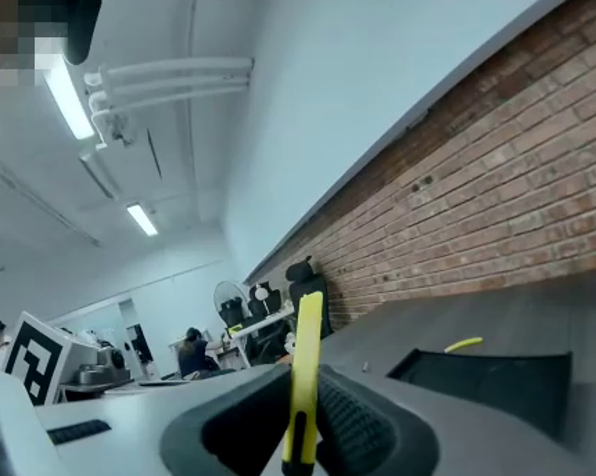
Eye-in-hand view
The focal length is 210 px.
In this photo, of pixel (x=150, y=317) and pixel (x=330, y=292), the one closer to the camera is pixel (x=330, y=292).
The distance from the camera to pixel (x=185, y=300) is 4.11 m.
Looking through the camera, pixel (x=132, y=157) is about 1.89 m away.
